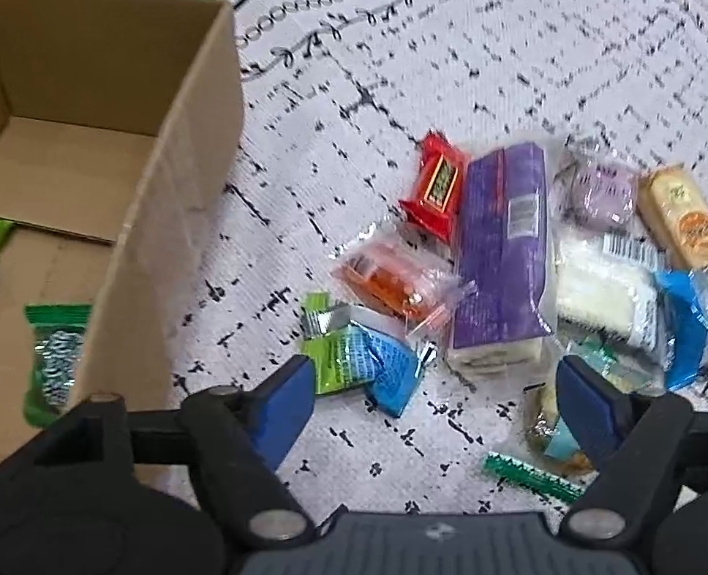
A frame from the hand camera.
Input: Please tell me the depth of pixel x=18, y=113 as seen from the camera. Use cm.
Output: Roughly 26.2 cm from the viewpoint.
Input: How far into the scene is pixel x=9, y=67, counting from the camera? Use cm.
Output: Estimated at 23.5 cm.
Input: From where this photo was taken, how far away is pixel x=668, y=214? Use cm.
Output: Roughly 27.0 cm.
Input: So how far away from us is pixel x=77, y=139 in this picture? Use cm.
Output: Somewhere near 26.3 cm.
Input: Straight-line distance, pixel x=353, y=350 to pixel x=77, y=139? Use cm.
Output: Estimated: 19.0 cm.
